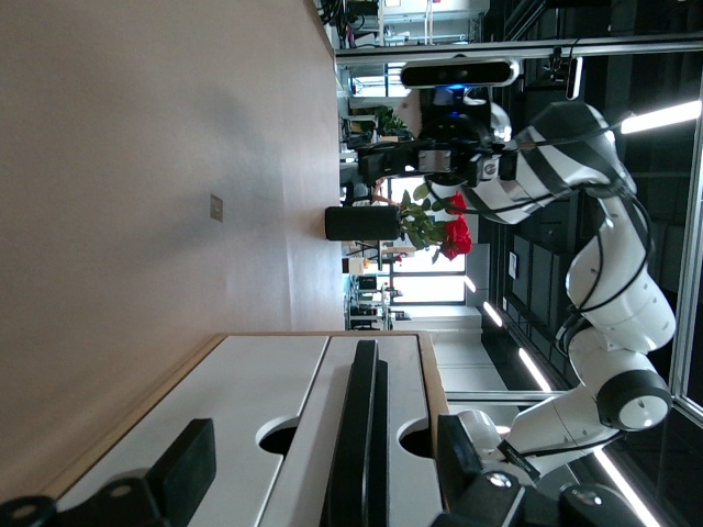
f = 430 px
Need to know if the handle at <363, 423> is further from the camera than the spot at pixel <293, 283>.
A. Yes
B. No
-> B
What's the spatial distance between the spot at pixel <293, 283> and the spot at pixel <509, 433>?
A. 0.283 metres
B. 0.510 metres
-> B
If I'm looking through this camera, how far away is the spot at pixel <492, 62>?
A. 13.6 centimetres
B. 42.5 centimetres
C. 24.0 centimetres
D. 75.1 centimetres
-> B
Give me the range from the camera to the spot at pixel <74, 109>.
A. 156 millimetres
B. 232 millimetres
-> B
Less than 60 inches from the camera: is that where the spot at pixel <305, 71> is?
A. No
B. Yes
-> B
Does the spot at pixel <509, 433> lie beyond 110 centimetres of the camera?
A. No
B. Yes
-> A
